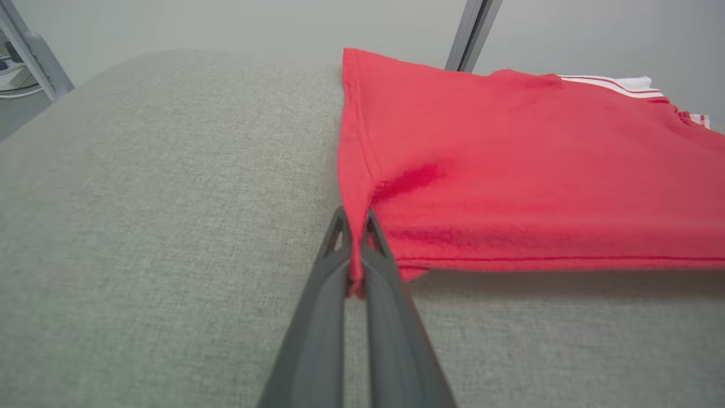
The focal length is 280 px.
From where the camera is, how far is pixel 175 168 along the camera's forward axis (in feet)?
0.636

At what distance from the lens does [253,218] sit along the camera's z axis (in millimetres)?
171

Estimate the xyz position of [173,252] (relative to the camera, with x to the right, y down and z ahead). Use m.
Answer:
(-0.106, 0.032, 0.153)

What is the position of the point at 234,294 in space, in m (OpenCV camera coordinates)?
(-0.065, 0.051, 0.141)

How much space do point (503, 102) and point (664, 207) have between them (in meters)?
0.147

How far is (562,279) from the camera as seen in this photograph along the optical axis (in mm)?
161

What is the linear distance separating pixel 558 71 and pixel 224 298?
0.758 m

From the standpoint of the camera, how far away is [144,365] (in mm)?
119

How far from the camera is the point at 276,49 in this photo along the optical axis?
0.621 meters

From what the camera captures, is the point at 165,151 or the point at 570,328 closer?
the point at 570,328

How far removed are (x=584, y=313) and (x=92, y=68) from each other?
1.088 meters

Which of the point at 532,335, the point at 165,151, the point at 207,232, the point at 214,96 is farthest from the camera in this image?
the point at 214,96

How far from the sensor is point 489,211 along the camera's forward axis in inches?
5.80

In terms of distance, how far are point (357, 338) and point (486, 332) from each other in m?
0.067

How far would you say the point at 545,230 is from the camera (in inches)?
5.44

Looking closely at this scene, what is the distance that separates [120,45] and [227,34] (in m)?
0.295

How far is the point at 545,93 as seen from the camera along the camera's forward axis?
284 mm

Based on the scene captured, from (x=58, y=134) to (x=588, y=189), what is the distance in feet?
1.321

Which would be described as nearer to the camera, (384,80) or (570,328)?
(570,328)

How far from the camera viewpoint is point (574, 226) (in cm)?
14.0

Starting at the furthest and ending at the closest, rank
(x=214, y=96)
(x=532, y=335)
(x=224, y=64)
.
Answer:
(x=224, y=64), (x=214, y=96), (x=532, y=335)

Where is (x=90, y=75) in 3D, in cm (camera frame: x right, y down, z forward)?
(-73.9, -32.7, 71.7)

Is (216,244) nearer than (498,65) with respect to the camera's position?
Yes
